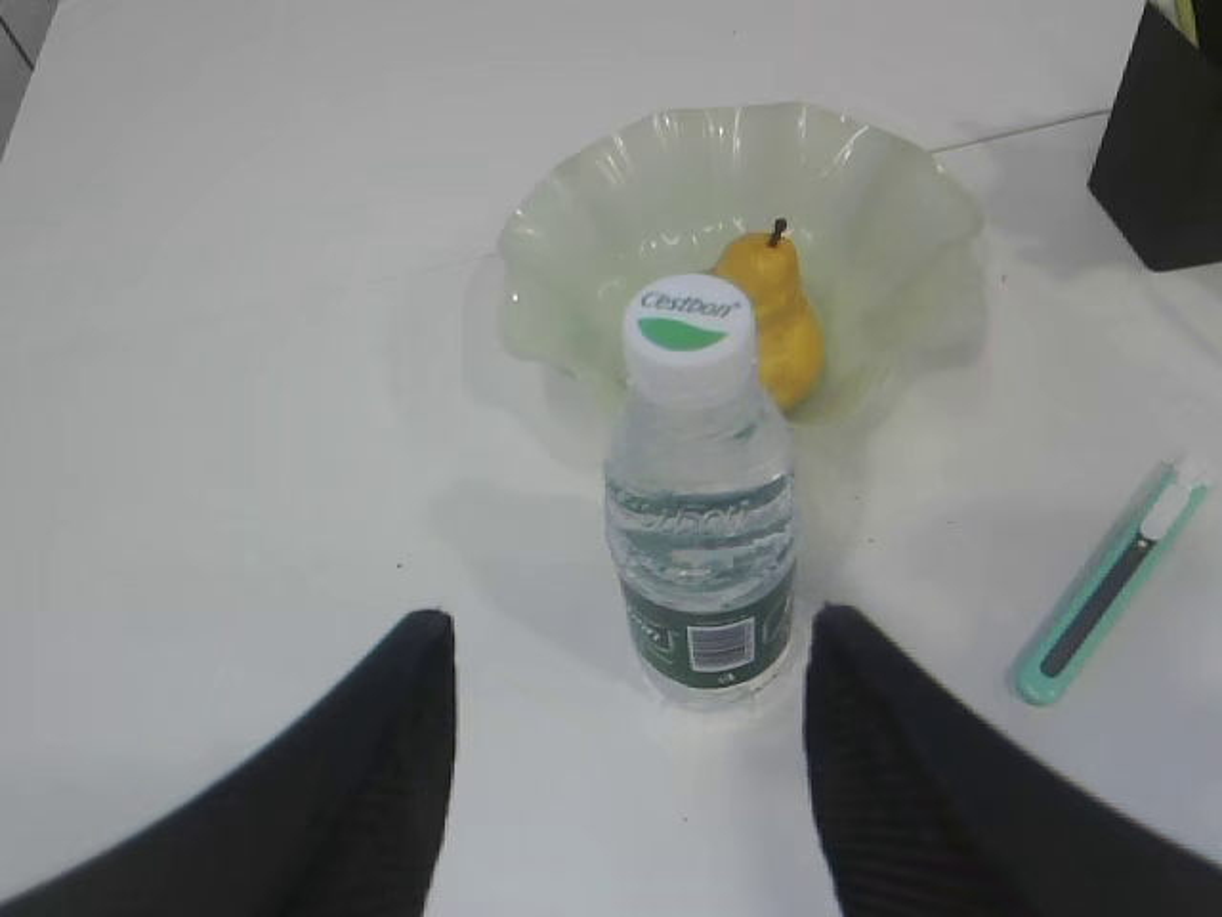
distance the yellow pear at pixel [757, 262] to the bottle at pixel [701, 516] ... 15.1 centimeters
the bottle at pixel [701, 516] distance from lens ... 25.1 centimeters
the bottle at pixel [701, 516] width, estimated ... 5.3 centimeters
